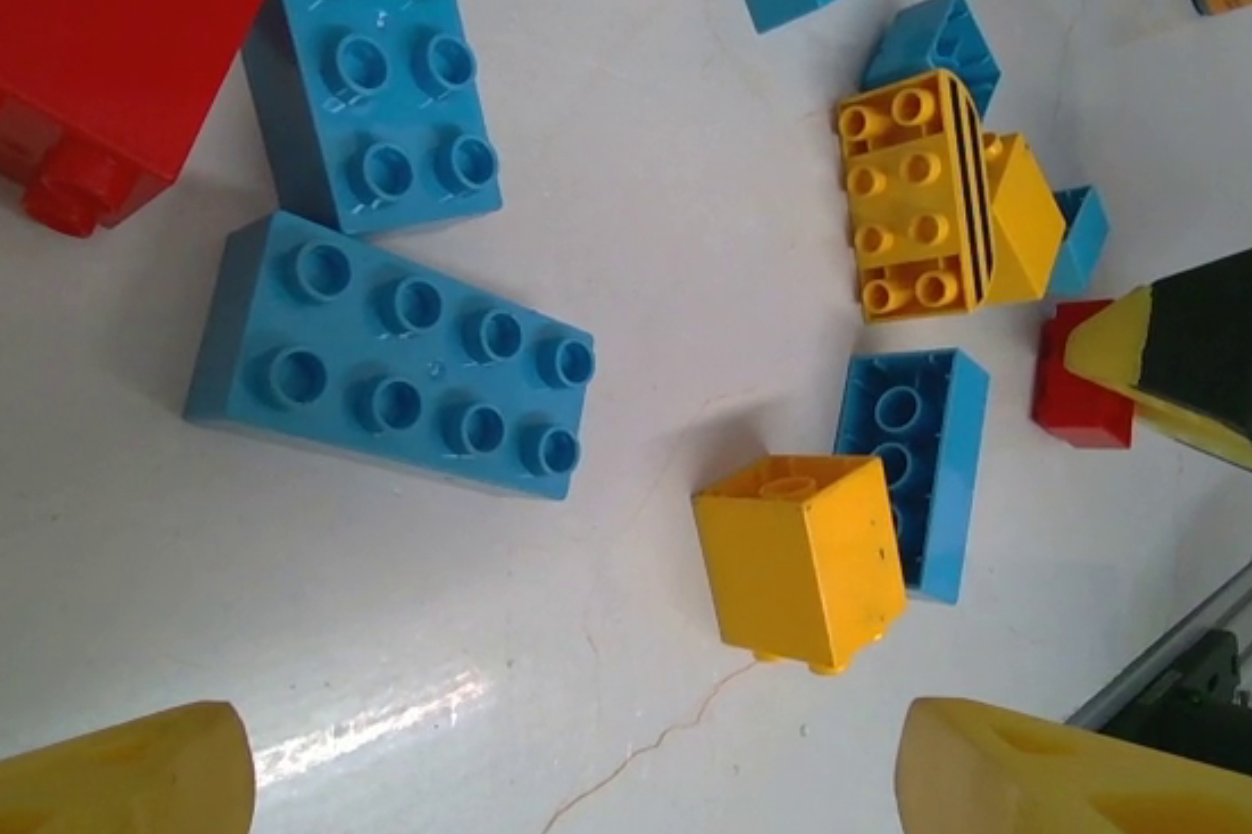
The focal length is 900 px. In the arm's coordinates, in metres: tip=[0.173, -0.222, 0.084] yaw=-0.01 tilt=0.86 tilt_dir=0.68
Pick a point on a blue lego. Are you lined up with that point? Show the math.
Blue lego: pixel (912, 410)
Spot straight below the gripper: (288, 649)
Offset right in the image ≈ 0.165 m
Offset up in the image ≈ 0.043 m
Image right, in the arm's axes = (cos(yaw), sin(yaw)) = (cos(-0.01), sin(-0.01)) = (1.000, -0.010)
Image up, in the arm's axes = (-sin(yaw), cos(yaw)) = (0.010, 1.000)
Move = offset right · image right + offset up · image up = 0.165 · (1.000, -0.010) + 0.043 · (0.010, 1.000) = (0.165, 0.041) m
Target = tip + move = (0.173, -0.222) + (0.165, 0.041) = (0.338, -0.181) m
Distance to move = √(0.165² + 0.041²) = 0.170 m
Lined up (within 0.02 m)? 0.170 ≥ 0.02, so no
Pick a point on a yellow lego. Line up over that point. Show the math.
Yellow lego: pixel (796, 530)
Spot straight below the gripper: (288, 649)
Offset right in the image ≈ 0.099 m
Offset up in the image ≈ 0.015 m
Image right, in the arm's axes = (cos(yaw), sin(yaw)) = (cos(-0.01), sin(-0.01)) = (1.000, -0.010)
Image up, in the arm's axes = (-sin(yaw), cos(yaw)) = (0.010, 1.000)
Move = offset right · image right + offset up · image up = 0.099 · (1.000, -0.010) + 0.015 · (0.010, 1.000) = (0.099, 0.014) m
Target = tip + move = (0.173, -0.222) + (0.099, 0.014) = (0.272, -0.208) m
Distance to move = √(0.099² + 0.014²) = 0.100 m
Already lined up (within 0.02 m)? 0.100 ≥ 0.02, so no
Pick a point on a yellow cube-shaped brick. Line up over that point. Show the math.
Yellow cube-shaped brick: pixel (1028, 221)
Spot straight below the gripper: (288, 649)
Offset right in the image ≈ 0.206 m
Offset up in the image ≈ 0.098 m
Image right, in the arm's axes = (cos(yaw), sin(yaw)) = (cos(-0.01), sin(-0.01)) = (1.000, -0.010)
Image up, in the arm's axes = (-sin(yaw), cos(yaw)) = (0.010, 1.000)
Move = offset right · image right + offset up · image up = 0.206 · (1.000, -0.010) + 0.098 · (0.010, 1.000) = (0.207, 0.096) m
Target = tip + move = (0.173, -0.222) + (0.207, 0.096) = (0.380, -0.126) m
Distance to move = √(0.207² + 0.096²) = 0.228 m
Already lined up (within 0.02 m)? 0.228 ≥ 0.02, so no
